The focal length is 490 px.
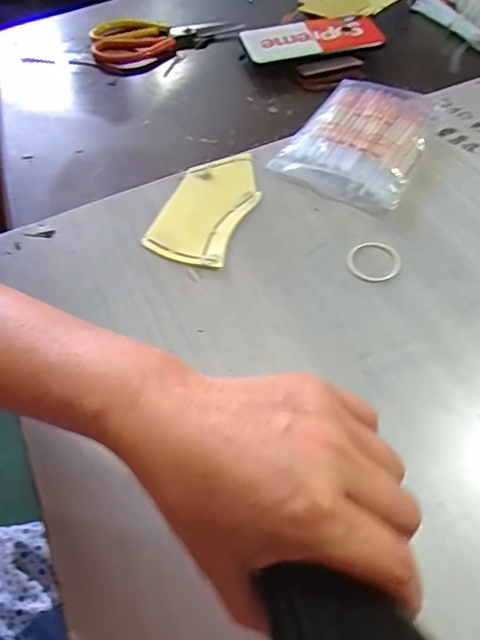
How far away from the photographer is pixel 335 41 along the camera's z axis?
57.4cm

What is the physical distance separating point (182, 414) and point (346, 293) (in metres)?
0.210

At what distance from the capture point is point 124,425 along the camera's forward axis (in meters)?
0.212

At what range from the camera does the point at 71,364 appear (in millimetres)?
228

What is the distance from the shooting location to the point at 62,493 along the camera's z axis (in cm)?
28.9

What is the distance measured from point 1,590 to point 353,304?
0.383 metres

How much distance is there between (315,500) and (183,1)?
0.751 metres

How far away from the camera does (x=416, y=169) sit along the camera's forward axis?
45.6cm

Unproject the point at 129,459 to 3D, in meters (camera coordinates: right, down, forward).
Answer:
(-0.048, 0.061, 0.212)

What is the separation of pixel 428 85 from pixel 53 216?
427mm

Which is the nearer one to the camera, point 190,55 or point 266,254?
point 266,254

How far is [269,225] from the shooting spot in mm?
417

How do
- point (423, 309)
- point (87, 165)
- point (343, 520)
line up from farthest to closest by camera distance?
point (87, 165) > point (423, 309) > point (343, 520)

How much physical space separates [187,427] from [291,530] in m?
0.058

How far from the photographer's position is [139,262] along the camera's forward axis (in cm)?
40.5

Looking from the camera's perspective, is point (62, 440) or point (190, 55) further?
point (190, 55)

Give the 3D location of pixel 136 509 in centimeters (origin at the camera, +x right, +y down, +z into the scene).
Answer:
(-6.0, 11.0, 28.3)

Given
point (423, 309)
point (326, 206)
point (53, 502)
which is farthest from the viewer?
point (326, 206)

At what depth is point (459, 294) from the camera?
0.378 m

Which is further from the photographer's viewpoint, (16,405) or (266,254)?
(266,254)

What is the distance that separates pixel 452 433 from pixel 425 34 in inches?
21.57

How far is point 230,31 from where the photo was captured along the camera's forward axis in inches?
23.51

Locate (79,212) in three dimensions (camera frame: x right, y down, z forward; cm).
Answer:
(-14.3, -9.6, 43.4)
